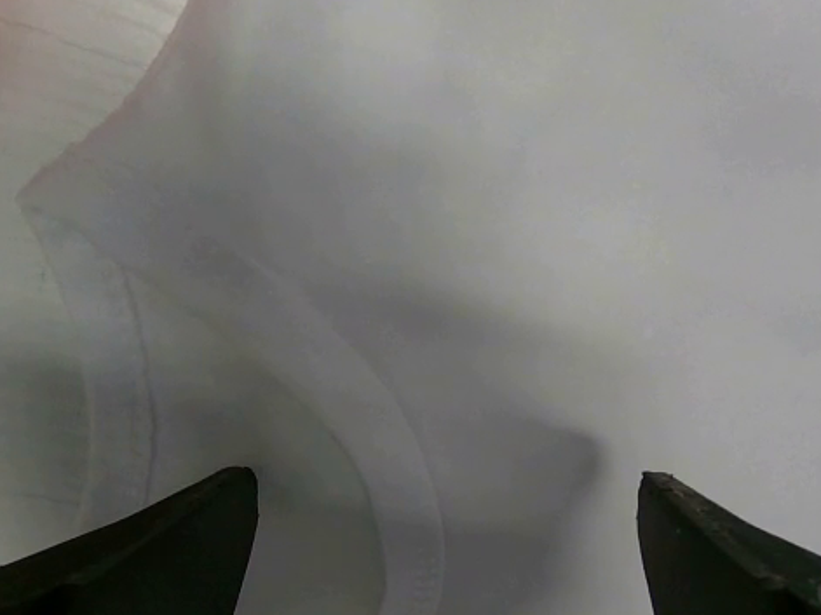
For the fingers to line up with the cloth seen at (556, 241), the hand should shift 2.5 cm to the right.
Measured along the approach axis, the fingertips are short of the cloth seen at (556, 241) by 4.2 cm.
